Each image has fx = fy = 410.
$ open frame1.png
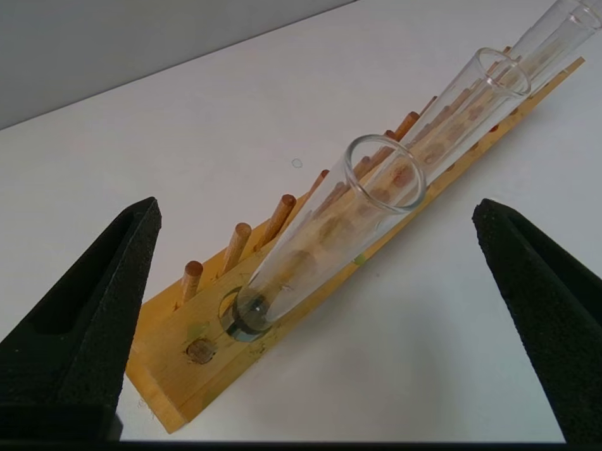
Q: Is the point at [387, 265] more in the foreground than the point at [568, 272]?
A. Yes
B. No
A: B
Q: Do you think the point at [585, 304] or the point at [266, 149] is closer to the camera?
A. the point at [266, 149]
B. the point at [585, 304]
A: B
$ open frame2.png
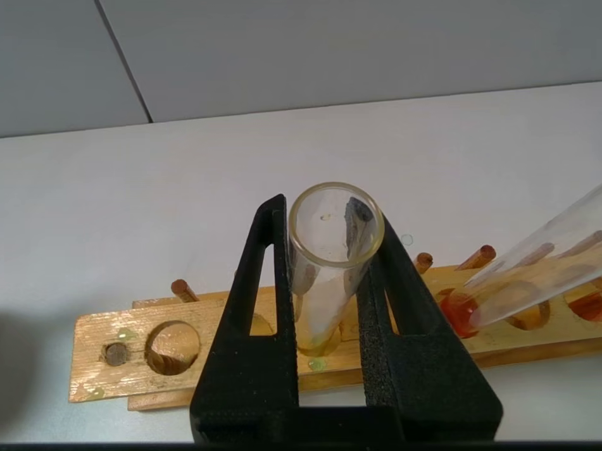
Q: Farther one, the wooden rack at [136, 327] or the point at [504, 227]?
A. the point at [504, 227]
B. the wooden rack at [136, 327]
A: A
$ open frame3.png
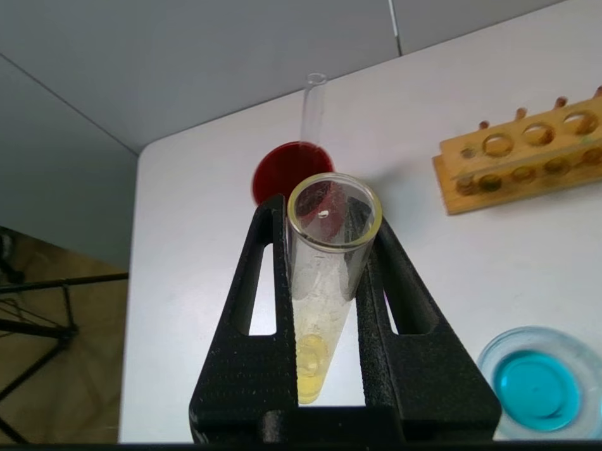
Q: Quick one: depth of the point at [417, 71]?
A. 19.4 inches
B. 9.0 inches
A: A
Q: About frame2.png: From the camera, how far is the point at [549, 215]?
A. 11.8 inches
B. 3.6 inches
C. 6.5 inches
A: A
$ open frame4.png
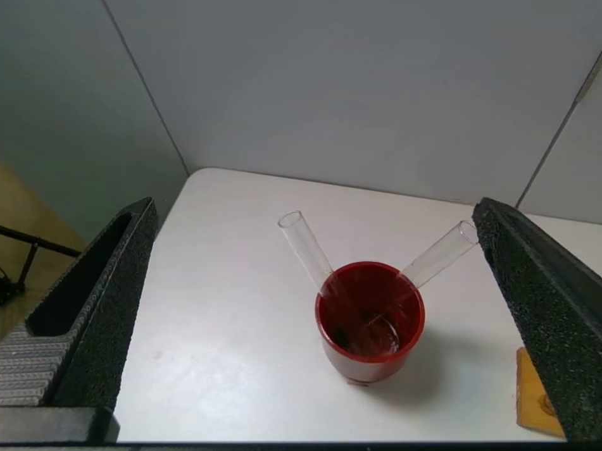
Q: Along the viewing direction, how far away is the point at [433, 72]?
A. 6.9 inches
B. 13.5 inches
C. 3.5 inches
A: B
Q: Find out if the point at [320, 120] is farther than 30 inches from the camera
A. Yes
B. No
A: B
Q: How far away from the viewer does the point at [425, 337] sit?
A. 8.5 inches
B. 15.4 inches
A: B
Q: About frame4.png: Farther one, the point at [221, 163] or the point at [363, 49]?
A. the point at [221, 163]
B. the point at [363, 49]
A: A
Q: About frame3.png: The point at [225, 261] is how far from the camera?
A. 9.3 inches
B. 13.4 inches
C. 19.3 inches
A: C
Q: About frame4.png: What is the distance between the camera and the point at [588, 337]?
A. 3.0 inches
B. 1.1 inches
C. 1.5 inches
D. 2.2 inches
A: A
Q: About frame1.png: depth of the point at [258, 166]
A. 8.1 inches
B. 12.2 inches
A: B
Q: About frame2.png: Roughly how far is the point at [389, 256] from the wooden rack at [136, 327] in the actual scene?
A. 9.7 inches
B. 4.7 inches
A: B
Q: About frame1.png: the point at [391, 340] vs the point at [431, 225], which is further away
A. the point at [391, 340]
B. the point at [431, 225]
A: B
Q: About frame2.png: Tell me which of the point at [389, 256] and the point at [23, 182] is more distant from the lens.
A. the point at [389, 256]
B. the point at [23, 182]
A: B
